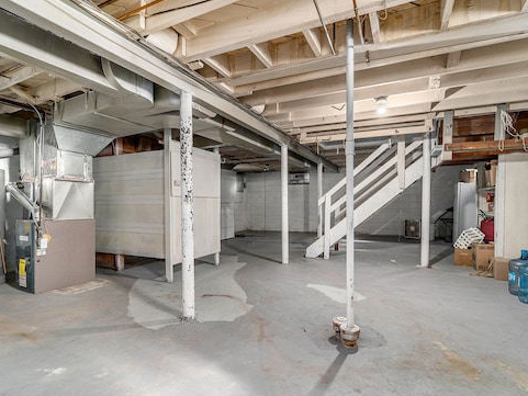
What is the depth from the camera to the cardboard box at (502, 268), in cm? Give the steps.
Edge pixels: (501, 257), (501, 280)
Real span across the view ≈ 31.8 cm
Span in pixels = 280 - 257 = 23 px
Focal length ≈ 290 px
Depth = focal length · real span / span in pixels = 290 · 31.8 / 23 = 401.0 cm
